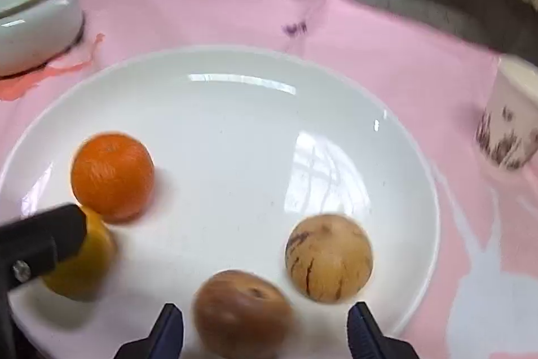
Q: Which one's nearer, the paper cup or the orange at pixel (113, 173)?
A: the orange
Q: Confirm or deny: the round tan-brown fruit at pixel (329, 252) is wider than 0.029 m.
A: Yep.
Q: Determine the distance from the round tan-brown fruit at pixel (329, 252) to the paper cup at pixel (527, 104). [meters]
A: Roughly 0.189 m.
